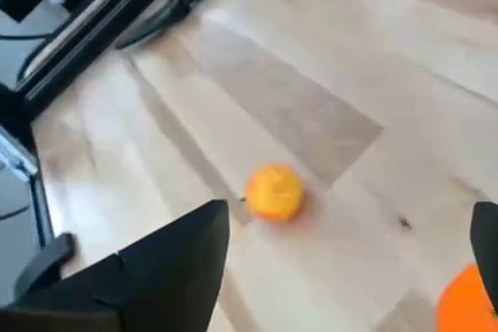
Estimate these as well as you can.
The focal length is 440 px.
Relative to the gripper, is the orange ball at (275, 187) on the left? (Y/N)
Y
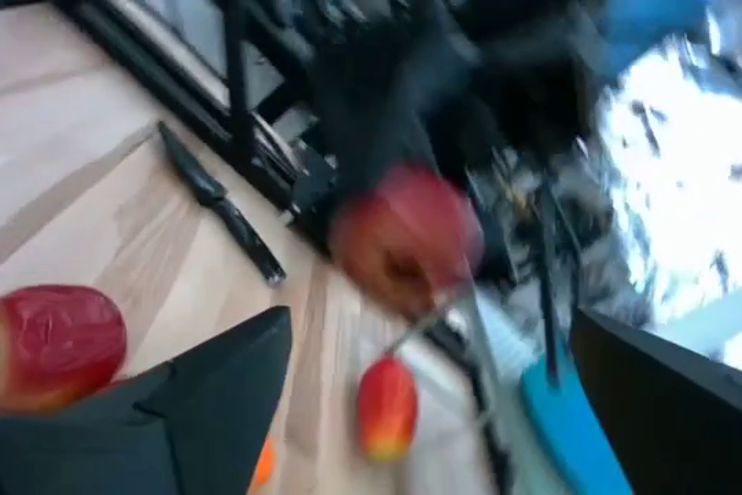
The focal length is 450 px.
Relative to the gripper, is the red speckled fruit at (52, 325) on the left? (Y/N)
Y
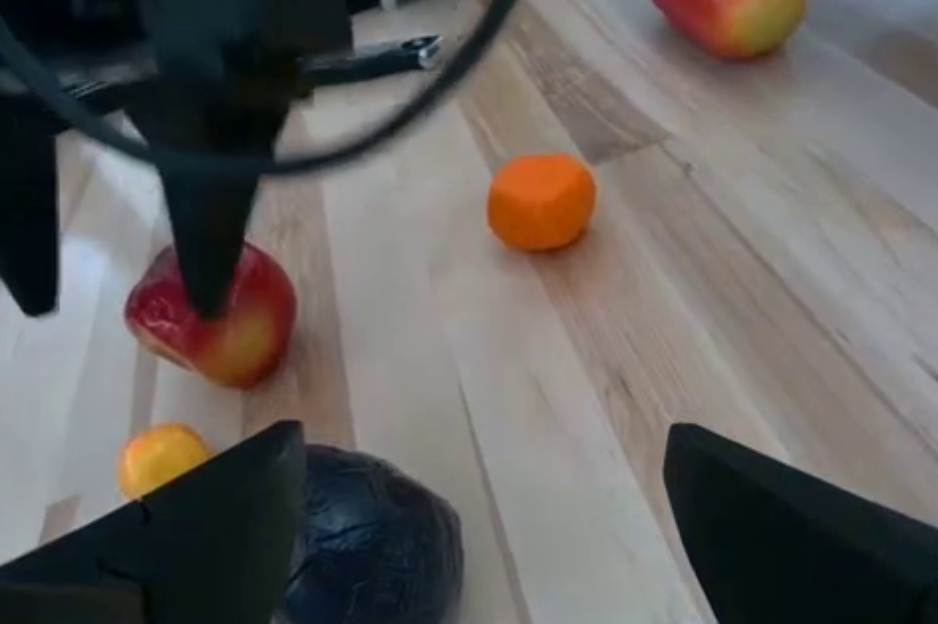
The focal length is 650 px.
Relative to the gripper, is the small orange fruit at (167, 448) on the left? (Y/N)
Y
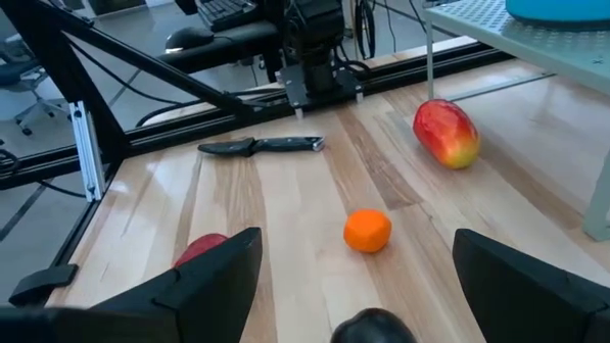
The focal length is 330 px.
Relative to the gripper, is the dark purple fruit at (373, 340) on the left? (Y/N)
N
